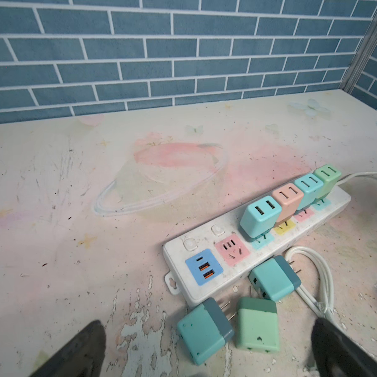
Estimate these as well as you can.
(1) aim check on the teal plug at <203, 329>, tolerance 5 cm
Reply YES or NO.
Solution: NO
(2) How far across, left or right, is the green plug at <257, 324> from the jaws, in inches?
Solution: 2.2 in right or so.
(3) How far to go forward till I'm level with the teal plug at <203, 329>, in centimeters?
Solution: About 7.8 cm.
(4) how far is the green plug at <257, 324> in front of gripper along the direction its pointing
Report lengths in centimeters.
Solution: Around 8.4 cm to go.
